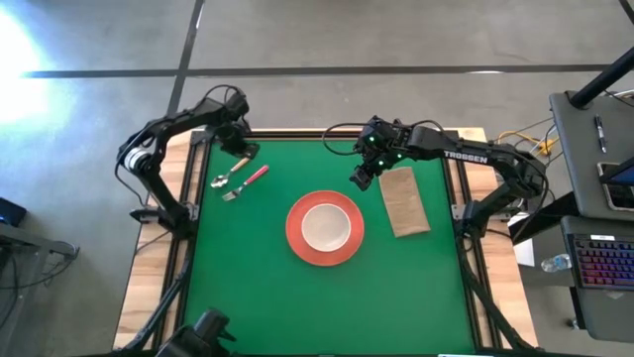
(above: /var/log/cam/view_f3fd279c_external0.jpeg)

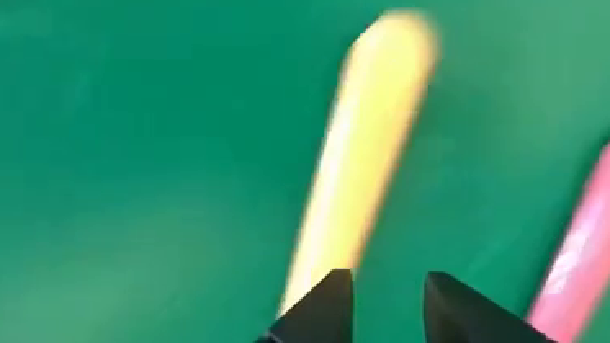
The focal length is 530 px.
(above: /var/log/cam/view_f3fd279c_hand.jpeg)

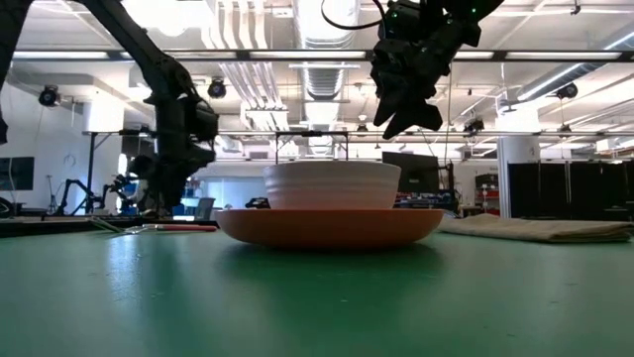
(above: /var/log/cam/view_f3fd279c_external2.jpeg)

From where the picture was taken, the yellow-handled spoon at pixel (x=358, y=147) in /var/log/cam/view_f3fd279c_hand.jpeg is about 6.4 in away.
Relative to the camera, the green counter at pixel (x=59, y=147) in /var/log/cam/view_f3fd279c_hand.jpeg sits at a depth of 6.4 in.
